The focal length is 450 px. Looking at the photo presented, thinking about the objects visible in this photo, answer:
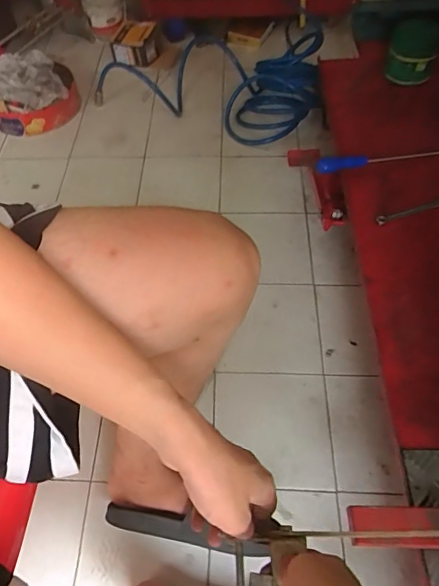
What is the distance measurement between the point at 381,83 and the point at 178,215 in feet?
2.574

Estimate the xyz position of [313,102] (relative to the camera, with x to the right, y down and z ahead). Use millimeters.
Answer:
(245, -494, 1196)

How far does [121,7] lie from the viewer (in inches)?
53.96

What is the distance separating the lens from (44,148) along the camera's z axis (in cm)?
121.5

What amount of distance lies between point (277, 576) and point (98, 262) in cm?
28.7

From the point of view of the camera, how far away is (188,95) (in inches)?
48.14

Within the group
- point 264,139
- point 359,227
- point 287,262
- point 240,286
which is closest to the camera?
point 240,286

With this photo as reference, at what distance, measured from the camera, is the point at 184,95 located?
122.0 centimetres

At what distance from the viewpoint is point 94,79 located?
1288 millimetres

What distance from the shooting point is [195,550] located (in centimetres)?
67.7

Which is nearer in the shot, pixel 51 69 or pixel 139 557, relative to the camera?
pixel 139 557

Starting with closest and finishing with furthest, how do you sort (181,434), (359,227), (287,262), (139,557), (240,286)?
(181,434)
(240,286)
(139,557)
(359,227)
(287,262)

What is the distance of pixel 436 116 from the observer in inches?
36.34

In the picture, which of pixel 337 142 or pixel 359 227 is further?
pixel 337 142

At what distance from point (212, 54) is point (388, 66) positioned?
59.1cm

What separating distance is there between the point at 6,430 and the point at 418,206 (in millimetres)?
721

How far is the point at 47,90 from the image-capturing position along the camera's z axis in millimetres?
1151

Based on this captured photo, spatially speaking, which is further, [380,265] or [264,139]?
[264,139]

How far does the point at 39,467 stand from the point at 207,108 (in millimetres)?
1073

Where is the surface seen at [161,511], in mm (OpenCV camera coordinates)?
(-82, 307, 638)

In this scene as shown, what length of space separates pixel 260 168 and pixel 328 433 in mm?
655

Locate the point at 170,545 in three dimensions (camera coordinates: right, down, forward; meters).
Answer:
(-0.074, 0.379, 0.682)

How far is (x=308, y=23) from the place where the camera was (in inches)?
51.21
